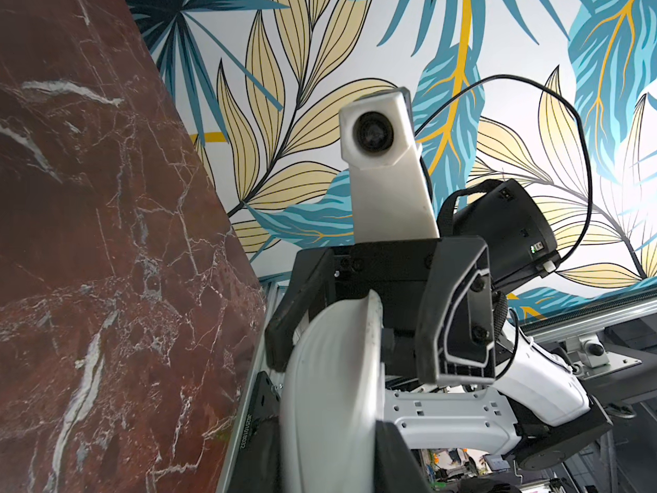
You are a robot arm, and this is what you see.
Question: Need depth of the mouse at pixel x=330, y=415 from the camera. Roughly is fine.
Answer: Approximately 3 inches.

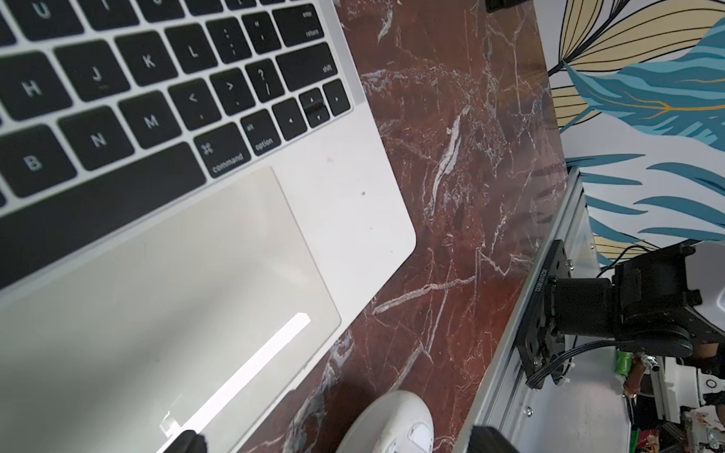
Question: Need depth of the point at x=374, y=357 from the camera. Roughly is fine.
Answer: Approximately 9 inches.

